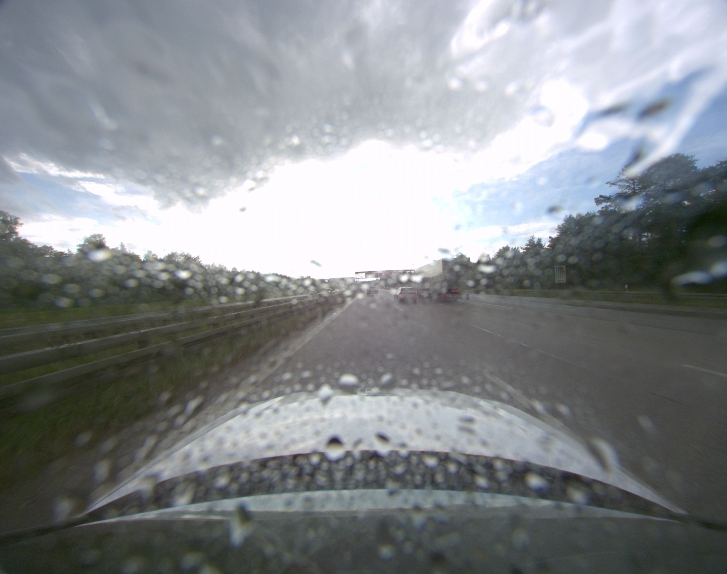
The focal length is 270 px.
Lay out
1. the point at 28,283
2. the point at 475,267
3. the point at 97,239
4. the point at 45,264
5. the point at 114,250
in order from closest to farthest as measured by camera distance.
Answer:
1. the point at 475,267
2. the point at 28,283
3. the point at 97,239
4. the point at 114,250
5. the point at 45,264

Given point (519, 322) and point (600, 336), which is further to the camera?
point (519, 322)

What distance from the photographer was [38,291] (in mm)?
43623

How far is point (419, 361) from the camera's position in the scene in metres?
5.59

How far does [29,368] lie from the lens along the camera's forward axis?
9.09 feet

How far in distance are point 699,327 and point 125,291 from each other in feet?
240

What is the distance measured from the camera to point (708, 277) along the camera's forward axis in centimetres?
3029

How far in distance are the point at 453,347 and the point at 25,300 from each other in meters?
66.0

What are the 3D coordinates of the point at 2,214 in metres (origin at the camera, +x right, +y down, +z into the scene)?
(-51.12, -9.72, 37.94)

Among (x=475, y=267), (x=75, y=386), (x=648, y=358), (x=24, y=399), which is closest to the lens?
(x=24, y=399)

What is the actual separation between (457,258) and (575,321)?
526 inches

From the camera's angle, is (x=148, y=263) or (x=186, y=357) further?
(x=148, y=263)

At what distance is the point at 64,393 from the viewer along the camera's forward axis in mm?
2929

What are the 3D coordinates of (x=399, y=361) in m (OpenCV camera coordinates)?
(0.65, 1.56, 5.68)

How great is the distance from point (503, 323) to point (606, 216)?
123 ft

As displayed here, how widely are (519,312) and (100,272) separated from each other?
227 ft

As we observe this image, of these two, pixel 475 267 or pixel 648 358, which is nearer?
pixel 648 358

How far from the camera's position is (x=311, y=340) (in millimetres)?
7974

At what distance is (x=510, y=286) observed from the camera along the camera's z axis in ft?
199

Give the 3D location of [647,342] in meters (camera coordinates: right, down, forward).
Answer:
(7.23, 1.46, 7.05)

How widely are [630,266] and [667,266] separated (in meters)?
4.69

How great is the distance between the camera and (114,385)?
3599 millimetres

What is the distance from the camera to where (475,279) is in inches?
928
